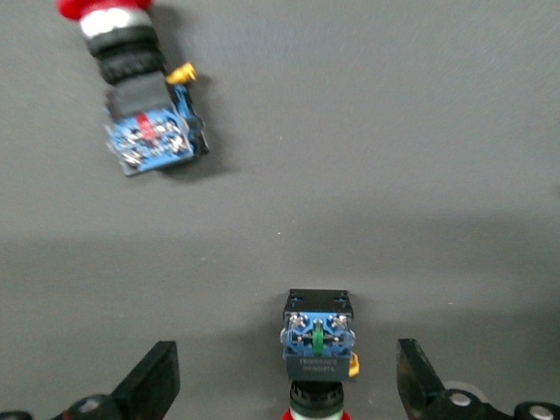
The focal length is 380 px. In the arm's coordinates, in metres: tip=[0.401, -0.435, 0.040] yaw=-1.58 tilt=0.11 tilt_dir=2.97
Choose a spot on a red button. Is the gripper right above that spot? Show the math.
Red button: pixel (317, 378)
Where the gripper would land: (292, 342)
Error right in the image ≈ 0.012 m
Error up in the image ≈ -0.020 m
Image right, in the arm's axes = (cos(yaw), sin(yaw)) = (cos(-1.58), sin(-1.58)) = (-0.009, -1.000)
Image up, in the arm's axes = (-sin(yaw), cos(yaw)) = (1.000, -0.009)
Move = error right × image right + error up × image up = 0.012 × (-0.009, -1.000) + (-0.020) × (1.000, -0.009) = (-0.020, -0.012) m
Goal = tip + move = (0.401, -0.435) + (-0.020, -0.012) = (0.381, -0.447) m
Length of the move = √((-0.020)² + (-0.012)²) = 0.023 m
Lined up (within 0.02 m)? 0.023 ≥ 0.02, so no
